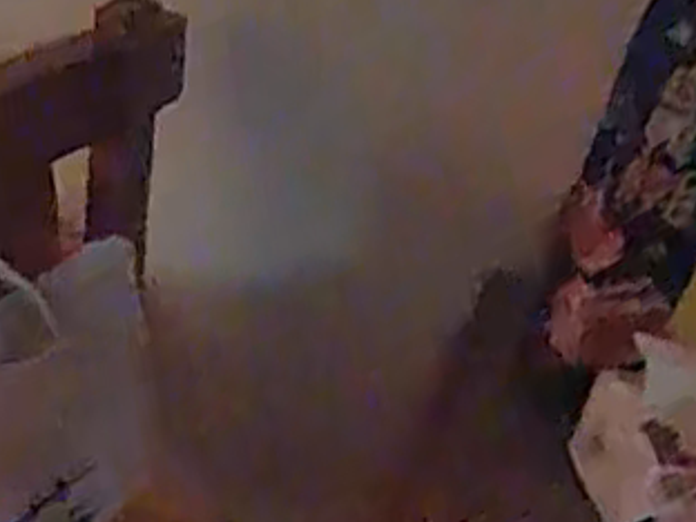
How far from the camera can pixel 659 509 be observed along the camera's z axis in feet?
2.529

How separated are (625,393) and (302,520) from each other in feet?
0.752

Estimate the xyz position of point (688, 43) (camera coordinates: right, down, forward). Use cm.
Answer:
(19.1, -12.3, 79.3)

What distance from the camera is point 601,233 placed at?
2.677 ft

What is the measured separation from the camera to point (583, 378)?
0.830 m

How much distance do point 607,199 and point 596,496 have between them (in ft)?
0.574

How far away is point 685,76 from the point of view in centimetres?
79.9

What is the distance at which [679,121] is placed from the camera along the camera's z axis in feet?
2.644

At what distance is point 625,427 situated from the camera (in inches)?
31.79

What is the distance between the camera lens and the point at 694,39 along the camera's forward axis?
31.19 inches

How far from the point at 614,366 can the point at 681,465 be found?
0.263 feet

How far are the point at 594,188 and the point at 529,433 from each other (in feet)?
0.504

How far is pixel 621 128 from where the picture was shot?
31.92 inches

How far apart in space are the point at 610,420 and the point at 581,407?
20 millimetres

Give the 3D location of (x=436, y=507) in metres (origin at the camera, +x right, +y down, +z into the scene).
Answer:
(0.054, 0.155, 0.835)

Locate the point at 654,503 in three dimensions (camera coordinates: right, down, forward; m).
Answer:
(0.172, 0.138, 0.771)

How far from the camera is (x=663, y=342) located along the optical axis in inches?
32.67
